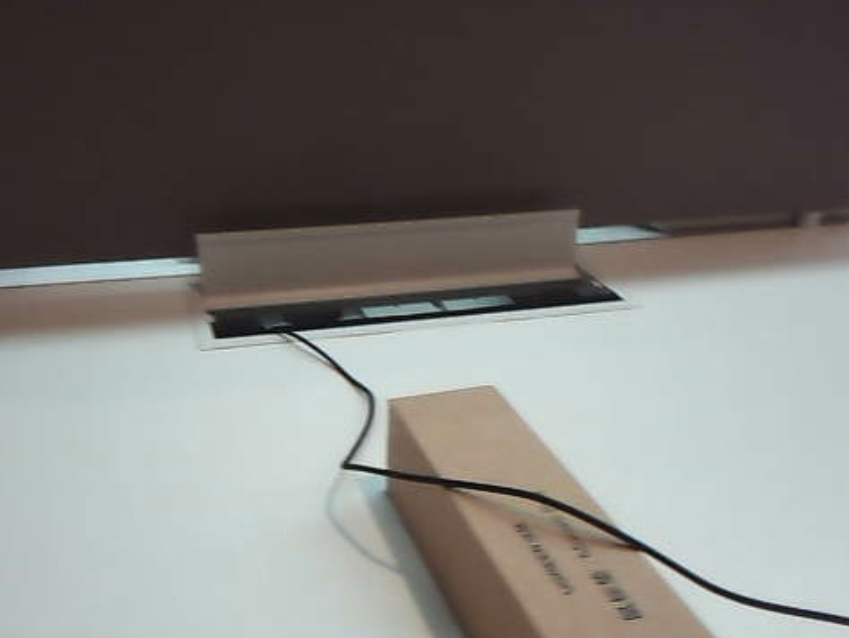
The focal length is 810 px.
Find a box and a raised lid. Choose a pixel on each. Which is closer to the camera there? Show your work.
Box: at (577, 626), depth ≈ 31.9 cm
Raised lid: at (389, 267), depth ≈ 78.0 cm
Comparison: 31.9 < 78.0
Closer to the camera: box
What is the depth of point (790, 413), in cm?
58.9
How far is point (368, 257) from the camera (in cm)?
76.9
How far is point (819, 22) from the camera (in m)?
0.781
